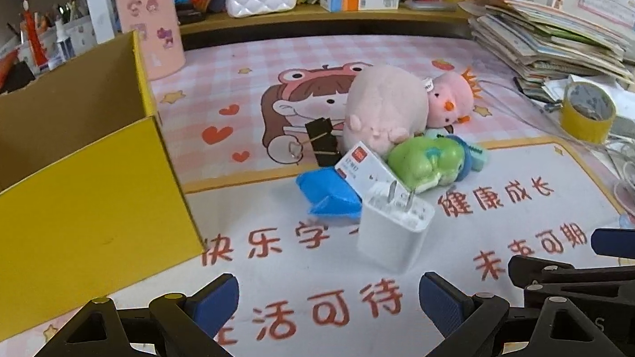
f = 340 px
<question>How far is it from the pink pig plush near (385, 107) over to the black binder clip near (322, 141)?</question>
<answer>~6.1 centimeters</answer>
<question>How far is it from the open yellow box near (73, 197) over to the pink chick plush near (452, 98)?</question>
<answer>~34.3 centimeters</answer>
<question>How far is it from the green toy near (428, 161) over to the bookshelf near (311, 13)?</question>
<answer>~43.5 centimeters</answer>
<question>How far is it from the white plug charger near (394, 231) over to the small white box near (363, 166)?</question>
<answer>~7.1 centimeters</answer>
